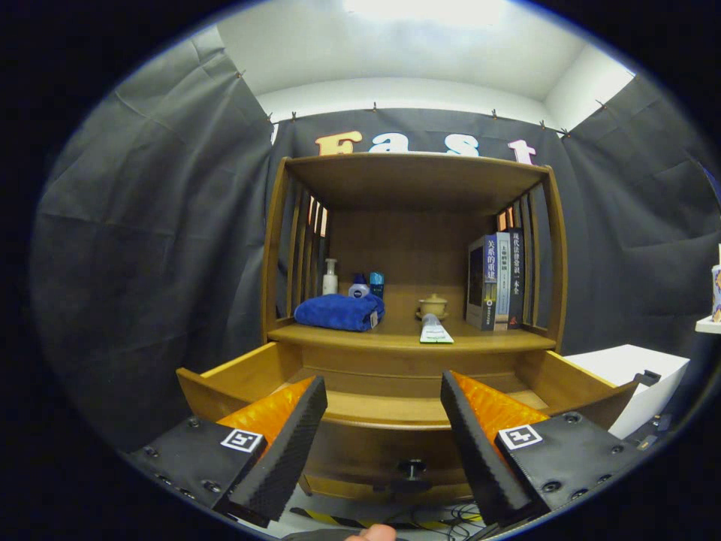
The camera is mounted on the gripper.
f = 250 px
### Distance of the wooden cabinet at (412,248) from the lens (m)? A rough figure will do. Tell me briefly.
Around 0.77 m.

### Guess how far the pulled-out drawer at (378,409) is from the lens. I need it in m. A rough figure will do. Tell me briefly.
0.34 m.

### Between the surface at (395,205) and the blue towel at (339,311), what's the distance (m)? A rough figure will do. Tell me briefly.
0.42 m

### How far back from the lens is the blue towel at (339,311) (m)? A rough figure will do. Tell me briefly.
About 0.53 m from the camera.

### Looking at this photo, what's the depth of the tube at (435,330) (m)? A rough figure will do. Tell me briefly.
0.44 m.

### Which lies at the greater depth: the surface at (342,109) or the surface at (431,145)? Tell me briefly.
My answer is the surface at (342,109).

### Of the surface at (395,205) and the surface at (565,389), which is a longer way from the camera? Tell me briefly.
The surface at (395,205), it's more distant.

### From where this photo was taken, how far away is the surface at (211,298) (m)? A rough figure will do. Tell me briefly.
The surface at (211,298) sits about 0.93 m away.

